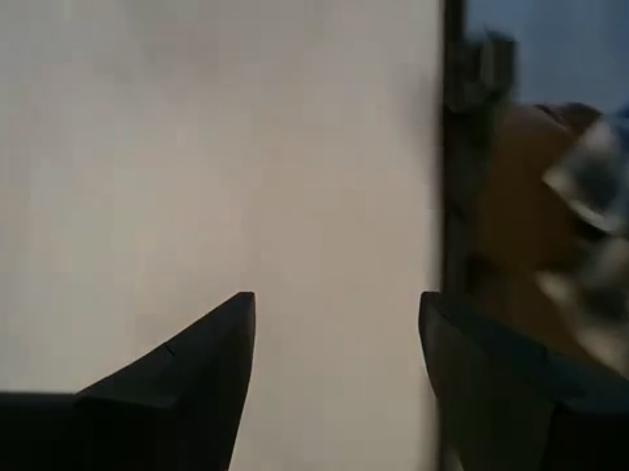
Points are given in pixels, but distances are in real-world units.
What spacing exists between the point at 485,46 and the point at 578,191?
143 mm

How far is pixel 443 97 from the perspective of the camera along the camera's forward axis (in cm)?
34.2

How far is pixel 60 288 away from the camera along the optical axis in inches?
9.71

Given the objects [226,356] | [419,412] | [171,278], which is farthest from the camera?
[419,412]

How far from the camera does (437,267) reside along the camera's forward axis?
324 millimetres

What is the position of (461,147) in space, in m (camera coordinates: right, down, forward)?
(0.112, -0.068, 0.334)

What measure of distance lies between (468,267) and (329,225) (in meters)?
0.11

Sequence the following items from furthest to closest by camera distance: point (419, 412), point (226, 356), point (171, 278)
point (419, 412)
point (171, 278)
point (226, 356)

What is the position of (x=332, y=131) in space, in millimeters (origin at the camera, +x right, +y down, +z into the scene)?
(12, -76, 312)

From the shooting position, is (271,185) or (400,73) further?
(400,73)

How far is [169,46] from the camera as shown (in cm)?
28.4

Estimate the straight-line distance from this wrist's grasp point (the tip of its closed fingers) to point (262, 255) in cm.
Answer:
18.0

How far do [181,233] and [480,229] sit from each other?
22.2 cm

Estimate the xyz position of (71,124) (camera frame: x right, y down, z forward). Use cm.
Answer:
(-15.5, -7.1, 25.9)

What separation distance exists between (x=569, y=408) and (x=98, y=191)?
0.27 meters

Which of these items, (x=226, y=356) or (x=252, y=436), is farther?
(x=252, y=436)

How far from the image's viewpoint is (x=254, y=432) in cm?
27.1

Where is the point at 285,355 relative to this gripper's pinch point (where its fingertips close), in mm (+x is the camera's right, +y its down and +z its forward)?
(-23, 60, 173)

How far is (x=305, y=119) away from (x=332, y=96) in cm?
2.8

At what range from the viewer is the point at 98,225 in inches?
10.13

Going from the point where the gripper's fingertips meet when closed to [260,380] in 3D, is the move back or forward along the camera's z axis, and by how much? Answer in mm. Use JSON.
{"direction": "forward", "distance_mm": 166}

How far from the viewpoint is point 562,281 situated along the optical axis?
34.7cm

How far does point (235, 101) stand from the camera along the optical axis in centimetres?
29.3

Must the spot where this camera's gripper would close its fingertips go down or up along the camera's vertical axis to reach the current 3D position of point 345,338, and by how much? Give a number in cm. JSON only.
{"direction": "down", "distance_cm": 5.1}

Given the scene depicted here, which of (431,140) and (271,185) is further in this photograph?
(431,140)

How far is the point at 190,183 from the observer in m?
0.28
